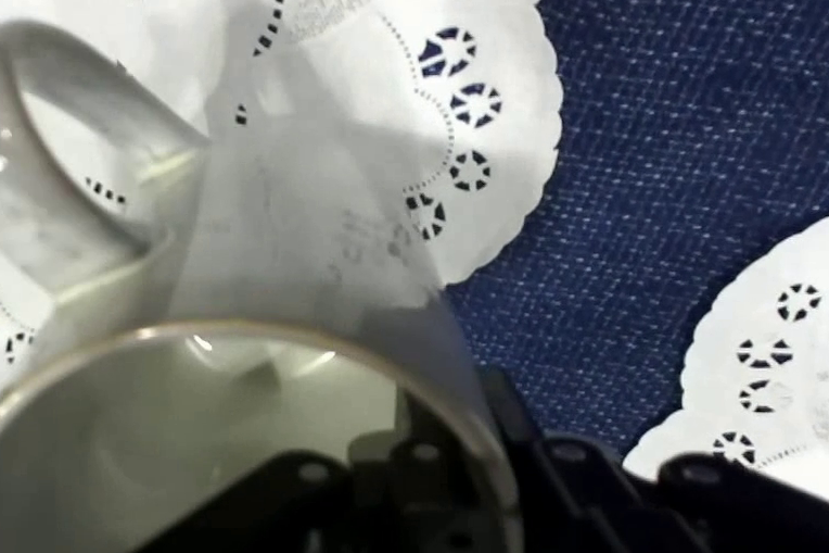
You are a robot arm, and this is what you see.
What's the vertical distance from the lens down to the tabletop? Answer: 0.212 metres
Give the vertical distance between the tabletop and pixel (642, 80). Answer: 0.000 metres
